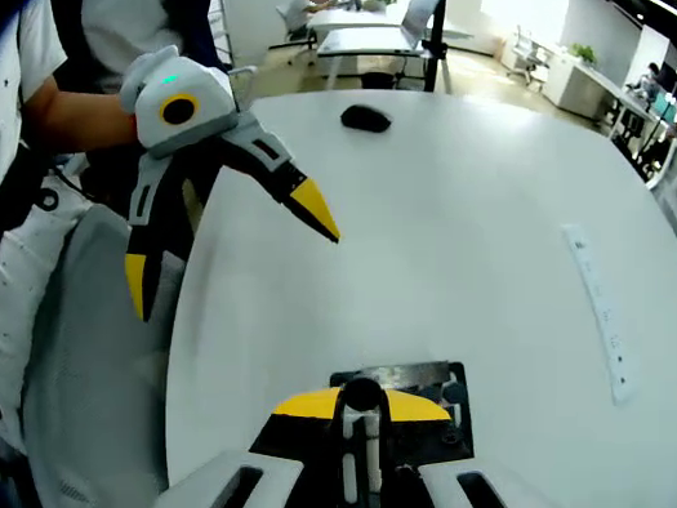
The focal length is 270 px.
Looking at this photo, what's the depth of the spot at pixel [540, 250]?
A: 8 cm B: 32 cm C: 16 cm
B
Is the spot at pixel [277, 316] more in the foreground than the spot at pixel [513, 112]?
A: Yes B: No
A
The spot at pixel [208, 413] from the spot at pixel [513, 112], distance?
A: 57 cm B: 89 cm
B
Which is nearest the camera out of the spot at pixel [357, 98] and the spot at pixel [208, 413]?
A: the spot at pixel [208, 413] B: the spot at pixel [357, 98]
A
